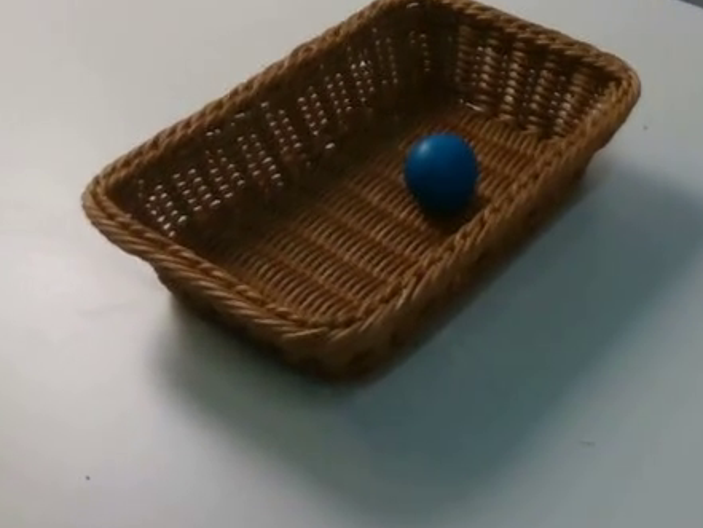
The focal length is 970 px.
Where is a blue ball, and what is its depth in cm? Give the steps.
Pixel: (440, 171)
Edge pixels: (440, 134), (440, 212)
Apparent size = 212 − 134 = 78 px
Real size ≈ 4.5 cm
Distance = focal length × real size ÷ apparent size = 970 × 4.5 ÷ 78 = 56.0 cm
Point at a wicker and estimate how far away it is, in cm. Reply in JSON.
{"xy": [267, 206], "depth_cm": 59.6}
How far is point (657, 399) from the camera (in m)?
0.51
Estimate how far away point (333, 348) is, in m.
0.46
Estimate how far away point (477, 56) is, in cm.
64.9
